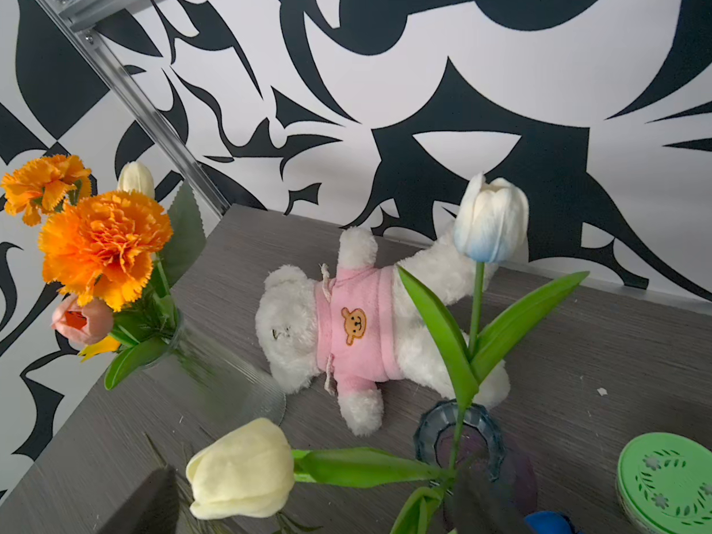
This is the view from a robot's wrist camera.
forward reach from fingertips to the teddy bear at (336, 331) (centimetres): 30.3
forward reach from fingertips to the blue vase at (424, 438) (centimetres): 13.3
forward reach from fingertips to the cream tulip at (241, 472) (centimetres): 4.0
the cream tulip at (241, 472) sideways distance from gripper (centimetres): 3.6 left
